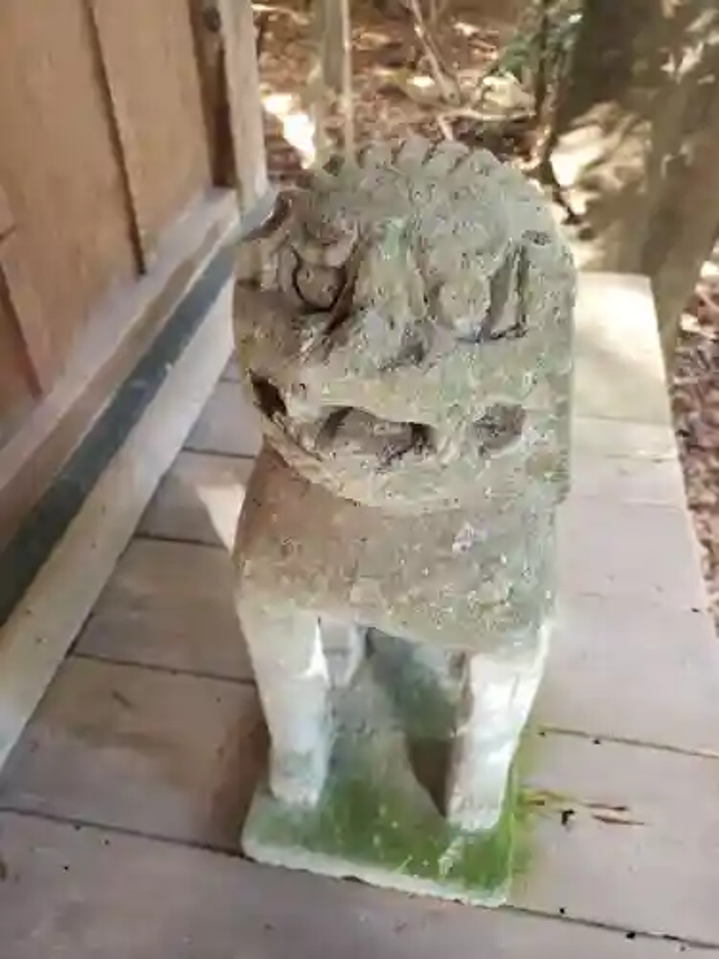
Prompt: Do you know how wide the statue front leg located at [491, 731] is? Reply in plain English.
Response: The statue front leg located at [491, 731] is roughly 4.5 cm across.

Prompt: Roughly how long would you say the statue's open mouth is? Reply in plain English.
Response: Measured end to end, the statue's open mouth is approximately 15.1 cm.

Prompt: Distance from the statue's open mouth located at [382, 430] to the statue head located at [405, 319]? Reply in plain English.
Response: The actual distance between the statue head located at [405, 319] and the statue's open mouth located at [382, 430] is close to 8.5 cm.

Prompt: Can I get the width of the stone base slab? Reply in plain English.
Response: In reality, the stone base slab is 21.4 cm wide.

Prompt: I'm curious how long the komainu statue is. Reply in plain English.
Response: The length of the komainu statue is about 40.4 cm.

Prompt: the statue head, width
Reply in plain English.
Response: For the statue head, the width is 20.5 cm.

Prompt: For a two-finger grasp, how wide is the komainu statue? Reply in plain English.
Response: Edge to edge, the komainu statue spans 18.0 cm.

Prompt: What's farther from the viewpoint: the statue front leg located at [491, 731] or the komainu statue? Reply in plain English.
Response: Given the statue front leg located at [491, 731] and the komainu statue, the farther one from the lens is the statue front leg.

